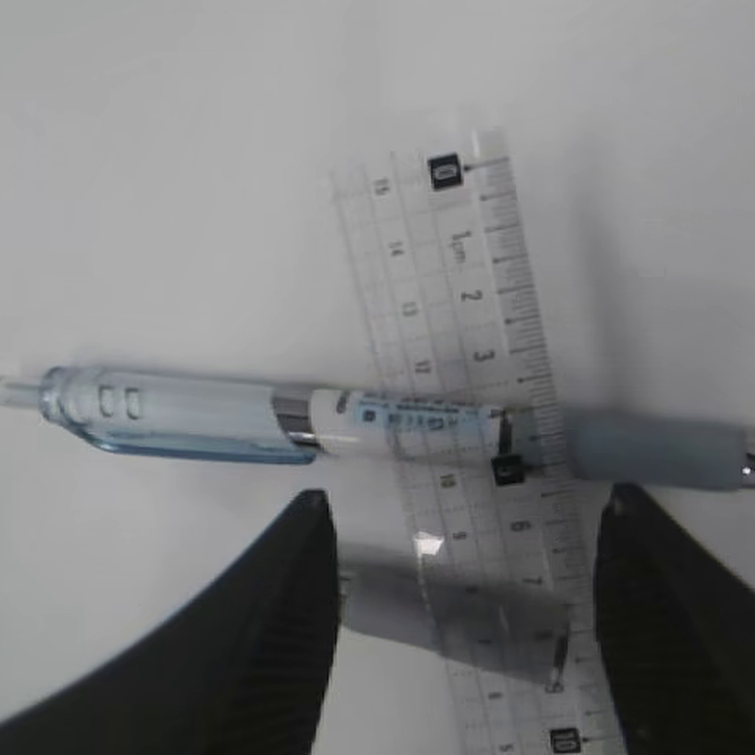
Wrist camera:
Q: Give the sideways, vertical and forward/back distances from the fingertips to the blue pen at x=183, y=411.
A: left: 0.049 metres; up: 0.007 metres; forward: 0.022 metres
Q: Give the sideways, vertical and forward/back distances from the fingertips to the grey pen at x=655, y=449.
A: right: 0.032 metres; up: 0.005 metres; forward: 0.009 metres
